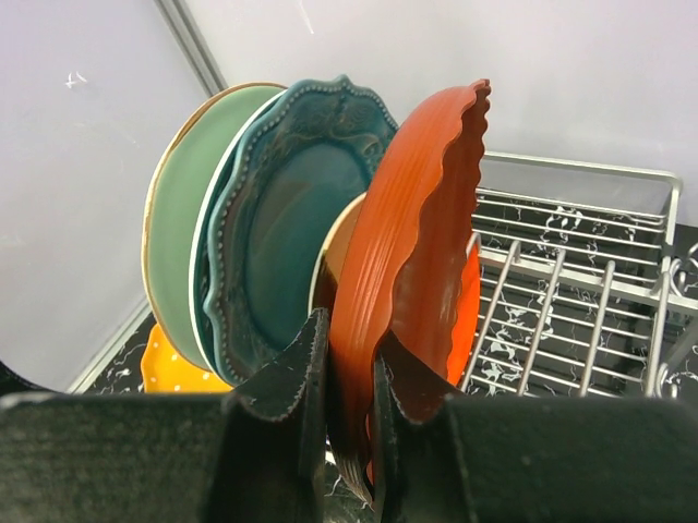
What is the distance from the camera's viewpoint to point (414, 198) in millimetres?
106

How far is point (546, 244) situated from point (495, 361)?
0.179 metres

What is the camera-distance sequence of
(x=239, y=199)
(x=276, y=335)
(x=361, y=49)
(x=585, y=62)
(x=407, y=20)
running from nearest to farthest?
1. (x=239, y=199)
2. (x=276, y=335)
3. (x=585, y=62)
4. (x=407, y=20)
5. (x=361, y=49)

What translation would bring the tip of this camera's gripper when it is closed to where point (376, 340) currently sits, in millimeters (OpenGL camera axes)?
(7, 2, 46)

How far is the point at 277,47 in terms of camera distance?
61.8cm

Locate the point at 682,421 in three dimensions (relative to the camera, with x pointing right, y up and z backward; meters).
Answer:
(0.026, -0.012, -0.033)

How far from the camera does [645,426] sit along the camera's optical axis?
32 millimetres

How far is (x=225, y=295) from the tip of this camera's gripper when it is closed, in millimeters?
74

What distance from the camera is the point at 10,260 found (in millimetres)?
555

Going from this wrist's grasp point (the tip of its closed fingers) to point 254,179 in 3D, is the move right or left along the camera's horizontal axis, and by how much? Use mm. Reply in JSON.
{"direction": "left", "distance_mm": 44}

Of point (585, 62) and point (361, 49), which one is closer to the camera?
point (585, 62)

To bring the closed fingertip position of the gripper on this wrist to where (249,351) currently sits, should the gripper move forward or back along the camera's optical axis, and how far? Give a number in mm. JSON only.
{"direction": "forward", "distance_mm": 75}

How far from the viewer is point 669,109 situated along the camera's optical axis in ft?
1.419

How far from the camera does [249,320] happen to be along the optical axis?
0.737 ft

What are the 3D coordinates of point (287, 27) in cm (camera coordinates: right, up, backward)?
(-9.0, 32.7, -58.1)

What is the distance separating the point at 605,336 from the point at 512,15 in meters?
0.356

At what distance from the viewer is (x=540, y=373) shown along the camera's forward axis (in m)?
0.463

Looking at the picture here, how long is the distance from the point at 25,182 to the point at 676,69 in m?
0.748

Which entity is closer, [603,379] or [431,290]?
[431,290]

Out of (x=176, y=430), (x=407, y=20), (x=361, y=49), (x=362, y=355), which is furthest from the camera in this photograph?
(x=361, y=49)

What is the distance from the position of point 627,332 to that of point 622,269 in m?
0.085

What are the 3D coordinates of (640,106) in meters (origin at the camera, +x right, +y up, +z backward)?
(0.301, 0.168, -0.443)

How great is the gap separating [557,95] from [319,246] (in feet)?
1.231

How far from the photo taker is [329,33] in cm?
55.4

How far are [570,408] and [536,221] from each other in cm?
60.1

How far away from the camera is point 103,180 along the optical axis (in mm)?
626

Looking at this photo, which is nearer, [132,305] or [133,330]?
[133,330]
